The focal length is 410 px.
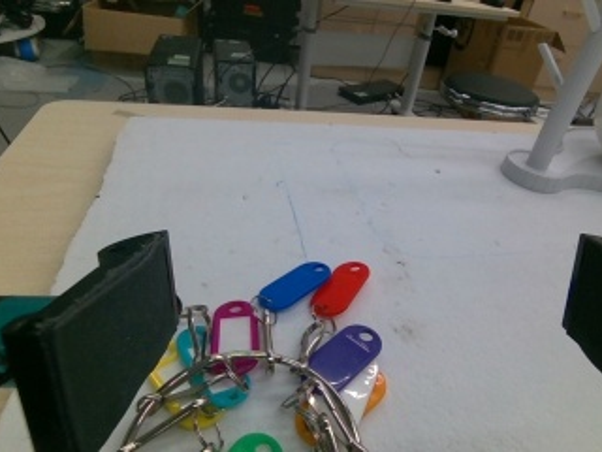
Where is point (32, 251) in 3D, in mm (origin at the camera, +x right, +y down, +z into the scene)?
(-167, 16, 264)

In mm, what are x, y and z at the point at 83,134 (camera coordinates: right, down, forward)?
(-202, -85, 391)

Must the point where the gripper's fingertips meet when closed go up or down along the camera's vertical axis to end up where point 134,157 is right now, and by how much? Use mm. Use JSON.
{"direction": "up", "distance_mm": 60}

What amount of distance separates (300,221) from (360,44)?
221.3 centimetres

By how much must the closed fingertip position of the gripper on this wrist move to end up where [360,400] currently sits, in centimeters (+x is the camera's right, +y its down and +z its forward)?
(0.7, 6.7, 5.9)

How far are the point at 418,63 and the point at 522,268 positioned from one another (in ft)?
6.242

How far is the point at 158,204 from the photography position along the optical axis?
0.283 meters

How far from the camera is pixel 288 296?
0.220 m

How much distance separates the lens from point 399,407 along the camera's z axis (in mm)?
179

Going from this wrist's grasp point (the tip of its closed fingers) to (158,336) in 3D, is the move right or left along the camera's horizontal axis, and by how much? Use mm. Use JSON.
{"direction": "left", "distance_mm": 46}

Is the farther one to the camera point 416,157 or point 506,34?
point 506,34

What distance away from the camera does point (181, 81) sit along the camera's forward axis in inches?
58.46

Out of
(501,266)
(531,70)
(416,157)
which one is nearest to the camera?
(501,266)

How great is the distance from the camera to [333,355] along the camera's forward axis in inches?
7.37

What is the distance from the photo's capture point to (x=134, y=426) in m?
0.156

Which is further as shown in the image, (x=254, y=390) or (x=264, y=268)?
(x=264, y=268)

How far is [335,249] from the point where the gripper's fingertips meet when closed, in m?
0.152

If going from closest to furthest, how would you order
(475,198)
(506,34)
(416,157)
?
(475,198) → (416,157) → (506,34)

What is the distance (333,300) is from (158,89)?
4.847 feet

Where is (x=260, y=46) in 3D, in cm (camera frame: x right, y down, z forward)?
(-21.8, -98.2, 223.5)

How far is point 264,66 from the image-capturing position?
2281 mm

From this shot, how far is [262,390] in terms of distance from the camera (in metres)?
0.177

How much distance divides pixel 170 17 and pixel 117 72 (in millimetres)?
453

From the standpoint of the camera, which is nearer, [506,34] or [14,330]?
[14,330]

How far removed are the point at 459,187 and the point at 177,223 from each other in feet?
0.768

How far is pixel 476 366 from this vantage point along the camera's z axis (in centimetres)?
20.0

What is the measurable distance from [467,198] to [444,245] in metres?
0.076
